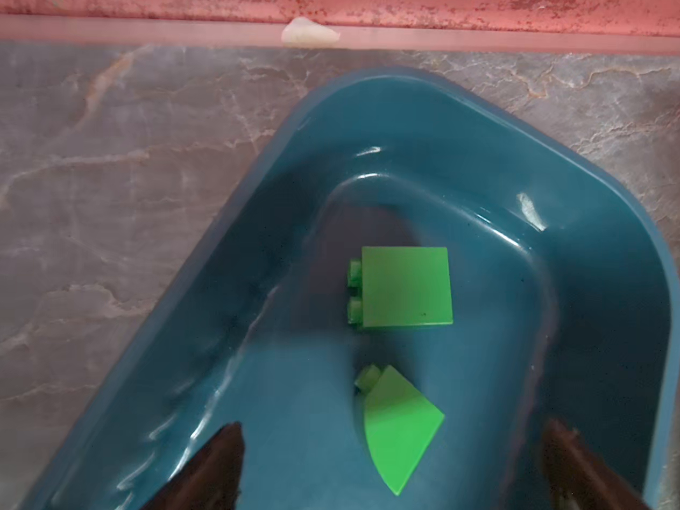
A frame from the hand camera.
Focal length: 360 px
1. Need the farther of the point at (29, 501) and the point at (99, 311) from the camera.
point at (99, 311)
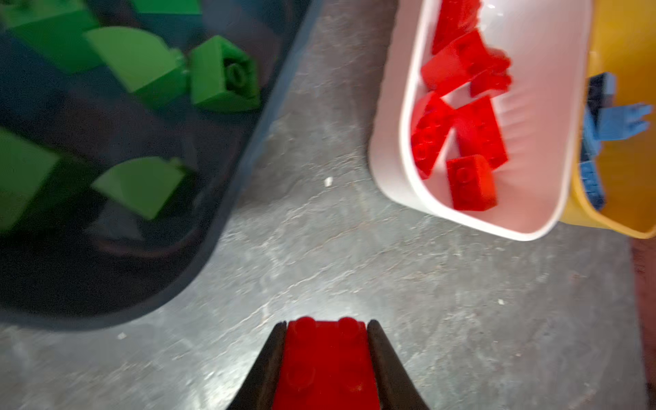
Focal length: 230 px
2. Need the farther of the point at (337, 396) and the point at (350, 208) from the camera.
point at (350, 208)
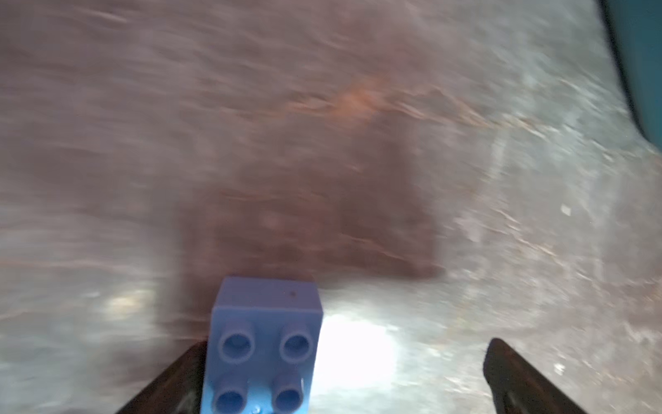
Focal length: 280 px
3. Need the farther of the point at (50, 228) and the point at (352, 400) from the camera.
point at (352, 400)
